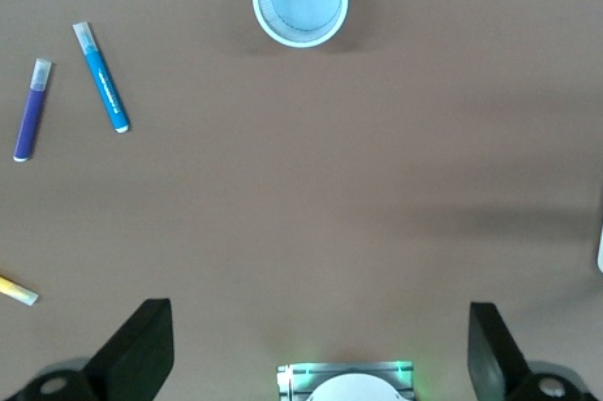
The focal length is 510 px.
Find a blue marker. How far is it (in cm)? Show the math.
Pixel: (94, 60)
Endpoints: (79, 23), (124, 132)
Span in pixels = √((124 − 79)² + (132 − 23)²) = 118 px
True span ≈ 13.3 cm
Depth = focal length × true span ÷ span in pixels = 510 × 13.3 ÷ 118 = 57.5 cm
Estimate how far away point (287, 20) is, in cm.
57.0
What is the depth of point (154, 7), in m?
0.567
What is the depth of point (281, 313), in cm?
69.7
